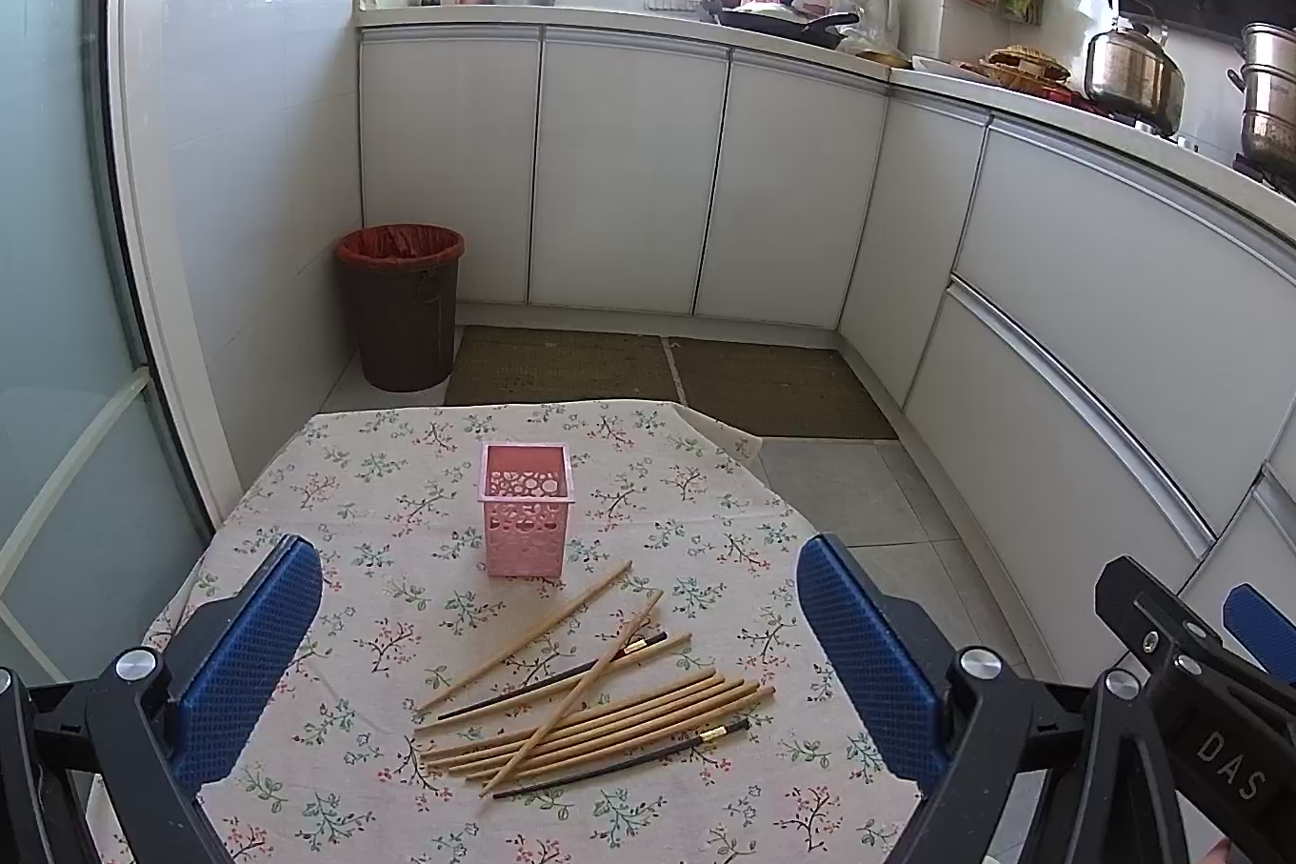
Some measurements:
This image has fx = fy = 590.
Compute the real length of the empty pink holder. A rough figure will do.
12 centimetres
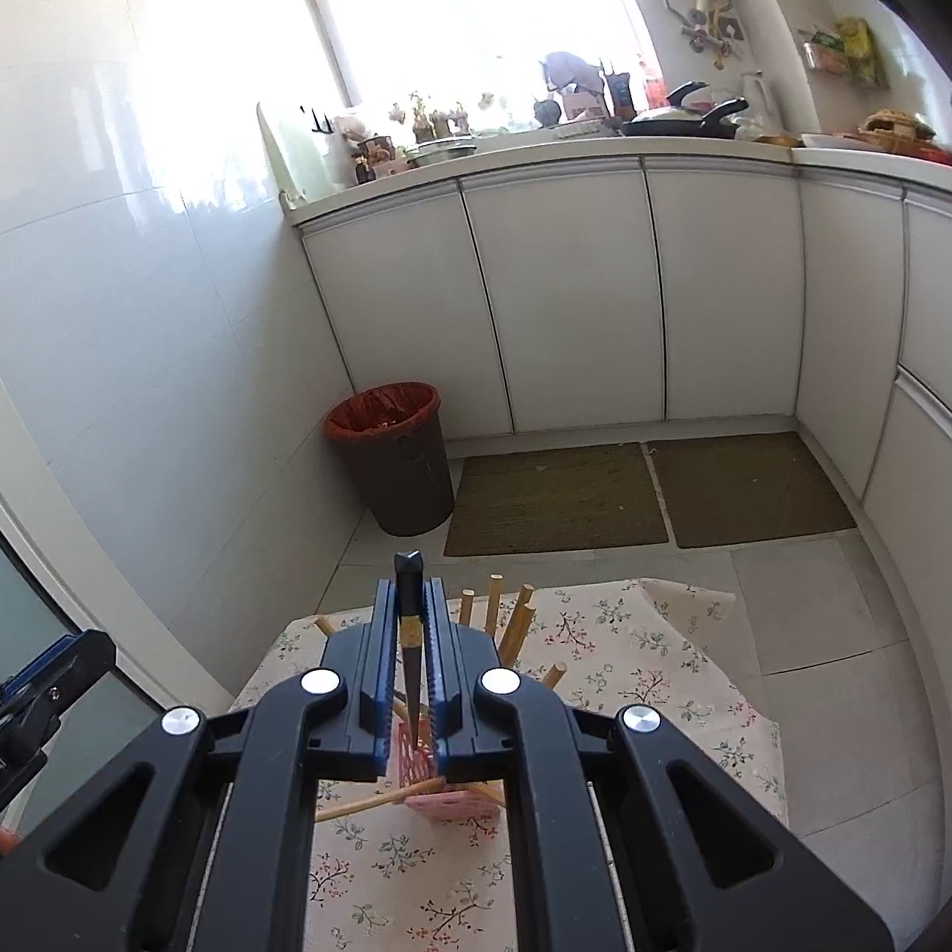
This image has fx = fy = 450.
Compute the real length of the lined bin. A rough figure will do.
37 centimetres
